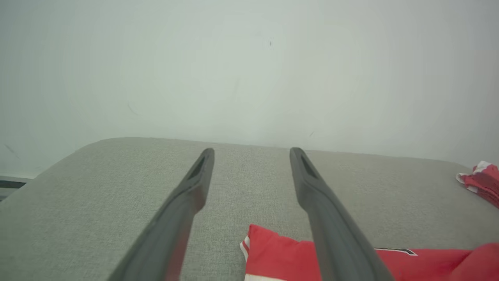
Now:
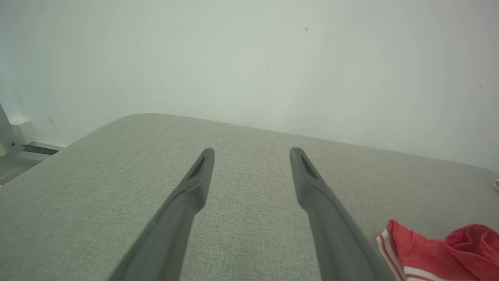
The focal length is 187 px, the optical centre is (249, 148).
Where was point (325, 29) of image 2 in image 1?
[287, 42]
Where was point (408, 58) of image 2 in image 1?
[368, 65]
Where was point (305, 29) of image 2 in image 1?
[268, 43]
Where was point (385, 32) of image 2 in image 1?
[344, 42]
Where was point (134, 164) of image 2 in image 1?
[96, 199]
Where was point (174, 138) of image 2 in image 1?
[141, 164]
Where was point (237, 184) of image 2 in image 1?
[205, 210]
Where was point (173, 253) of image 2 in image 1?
on the gripper
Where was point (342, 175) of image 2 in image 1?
hidden
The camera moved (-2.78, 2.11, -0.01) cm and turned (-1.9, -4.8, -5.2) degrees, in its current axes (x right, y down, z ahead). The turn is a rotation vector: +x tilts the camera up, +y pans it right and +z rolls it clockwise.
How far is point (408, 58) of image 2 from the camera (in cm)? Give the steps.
Same point in image 1: (368, 65)
Lens distortion: too large to triangulate
Depth ≈ 48.9 cm
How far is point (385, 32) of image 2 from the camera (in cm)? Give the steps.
Same point in image 1: (344, 42)
Lens distortion: too large to triangulate
Depth ≈ 46.5 cm
